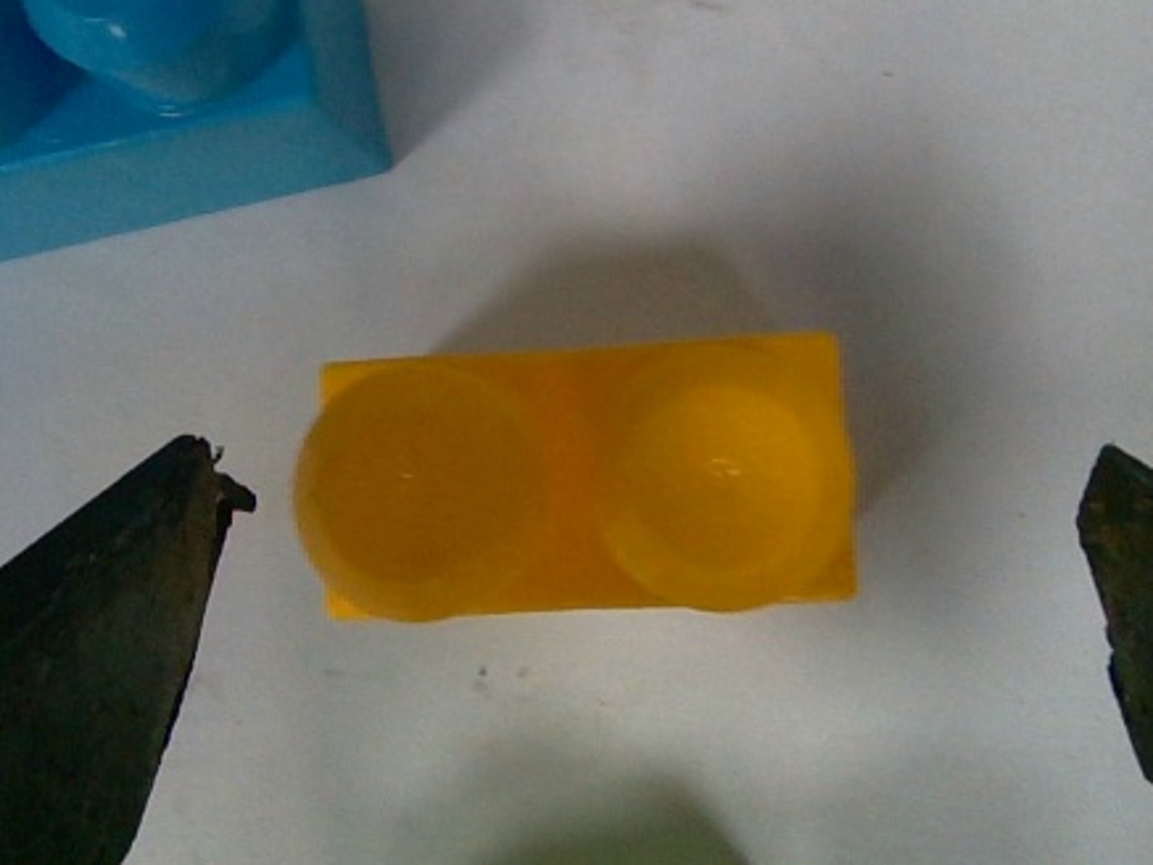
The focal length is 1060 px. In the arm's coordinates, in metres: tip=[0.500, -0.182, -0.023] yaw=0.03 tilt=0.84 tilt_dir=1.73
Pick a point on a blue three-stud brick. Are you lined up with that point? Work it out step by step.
Blue three-stud brick: at (14, 85)
Going straight down, the gripper lands at: (647, 481)
Offset right in the image ≈ -0.081 m
Offset up in the image ≈ 0.050 m
Image right, in the arm's axes = (cos(yaw), sin(yaw)) = (cos(0.03), sin(0.03)) = (1.000, 0.030)
Image up, in the arm's axes = (-sin(yaw), cos(yaw)) = (-0.030, 1.000)
Move = offset right × image right + offset up × image up = -0.081 × (1.000, 0.030) + 0.050 × (-0.030, 1.000) = (-0.083, 0.048) m
New position = tip + move = (0.500, -0.182) + (-0.083, 0.048) = (0.417, -0.134) m
Distance to move = √((-0.083)² + 0.048²) = 0.096 m
Lined up (within 0.02 m)? 0.096 ≥ 0.02, so no
